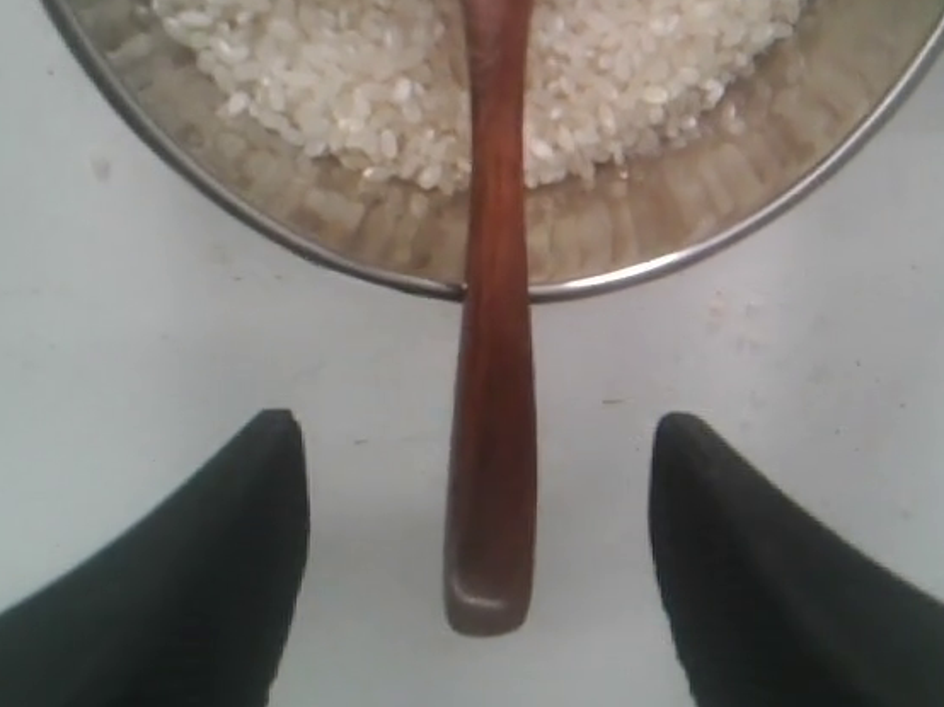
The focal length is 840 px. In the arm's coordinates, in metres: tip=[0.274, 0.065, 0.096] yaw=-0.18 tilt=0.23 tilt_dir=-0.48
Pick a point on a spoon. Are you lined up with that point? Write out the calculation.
Spoon: pixel (498, 344)
Going straight down, the gripper lands at: (387, 254)
Gap right in the image ≈ 0.007 m
Gap up in the image ≈ 0.017 m, ignoring height (the point only appears below the landing spot because of the viewpoint)
Image right, in the arm's axes = (cos(yaw), sin(yaw)) = (cos(-0.18), sin(-0.18)) = (0.984, -0.179)
Image up, in the arm's axes = (-sin(yaw), cos(yaw)) = (0.179, 0.984)
Move = gap right · image right + gap up · image up = 0.007 · (0.984, -0.179) + 0.017 · (0.179, 0.984) = (0.010, 0.015) m
New position = tip + move = (0.274, 0.065) + (0.010, 0.015) = (0.284, 0.080) m
Length of the move = √(0.010² + 0.015²) = 0.018 m
Lined up (within 0.02 m)? 0.018 < 0.02, so yes
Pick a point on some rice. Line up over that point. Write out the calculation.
Rice: pixel (314, 55)
Going straight down, the gripper lands at: (387, 254)
Gap right in the image ≈ -0.017 m
Gap up in the image ≈ 0.056 m
Image right, in the arm's axes = (cos(yaw), sin(yaw)) = (cos(-0.18), sin(-0.18)) = (0.984, -0.179)
Image up, in the arm's axes = (-sin(yaw), cos(yaw)) = (0.179, 0.984)
Move = gap right · image right + gap up · image up = -0.017 · (0.984, -0.179) + 0.056 · (0.179, 0.984) = (-0.007, 0.058) m
New position = tip + move = (0.274, 0.065) + (-0.007, 0.058) = (0.267, 0.123) m
Length of the move = √((-0.007)² + 0.058²) = 0.058 m
Lined up to begin with (within 0.02 m)? 0.058 ≥ 0.02, so no
